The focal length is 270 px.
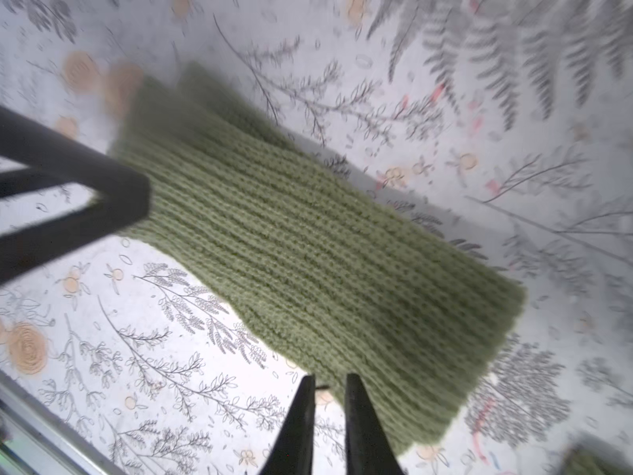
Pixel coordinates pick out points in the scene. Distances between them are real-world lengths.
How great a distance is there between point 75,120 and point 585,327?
357 mm

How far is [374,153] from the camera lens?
16.2 centimetres

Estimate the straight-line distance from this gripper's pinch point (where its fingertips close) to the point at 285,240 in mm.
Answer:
86

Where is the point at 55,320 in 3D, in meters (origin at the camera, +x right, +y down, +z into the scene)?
(-0.202, 0.060, 0.217)

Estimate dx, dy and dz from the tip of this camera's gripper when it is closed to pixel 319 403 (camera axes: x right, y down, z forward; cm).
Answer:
(-0.3, 5.2, 8.2)

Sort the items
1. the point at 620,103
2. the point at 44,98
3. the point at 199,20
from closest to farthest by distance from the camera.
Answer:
the point at 620,103 < the point at 199,20 < the point at 44,98

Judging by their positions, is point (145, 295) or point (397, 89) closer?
point (397, 89)

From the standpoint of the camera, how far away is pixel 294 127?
17.1 centimetres

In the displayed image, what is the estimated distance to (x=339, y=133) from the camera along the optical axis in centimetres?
16.6

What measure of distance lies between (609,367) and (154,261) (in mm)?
291

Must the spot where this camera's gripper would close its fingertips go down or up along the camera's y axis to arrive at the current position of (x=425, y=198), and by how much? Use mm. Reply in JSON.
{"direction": "up", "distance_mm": 72}

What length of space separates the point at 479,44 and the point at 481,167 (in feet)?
0.213

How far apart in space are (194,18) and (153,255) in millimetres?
153

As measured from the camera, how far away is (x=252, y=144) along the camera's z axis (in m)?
0.168

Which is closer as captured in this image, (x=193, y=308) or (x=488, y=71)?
(x=488, y=71)

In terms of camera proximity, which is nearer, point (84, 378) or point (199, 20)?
point (199, 20)

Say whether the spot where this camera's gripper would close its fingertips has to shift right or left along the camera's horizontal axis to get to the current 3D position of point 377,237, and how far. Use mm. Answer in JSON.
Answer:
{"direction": "right", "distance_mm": 30}

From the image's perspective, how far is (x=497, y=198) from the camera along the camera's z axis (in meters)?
0.149

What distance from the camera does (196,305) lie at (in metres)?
0.192

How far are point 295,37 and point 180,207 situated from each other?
123 millimetres

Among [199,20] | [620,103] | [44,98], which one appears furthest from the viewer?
[44,98]

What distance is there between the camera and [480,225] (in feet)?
0.498

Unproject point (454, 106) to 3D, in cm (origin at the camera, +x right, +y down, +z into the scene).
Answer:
(8.1, -7.1, 15.1)

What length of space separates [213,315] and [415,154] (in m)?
0.166

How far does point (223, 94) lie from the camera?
0.588ft

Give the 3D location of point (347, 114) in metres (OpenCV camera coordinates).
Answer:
(0.020, -0.071, 0.164)

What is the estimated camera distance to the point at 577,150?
0.140 metres
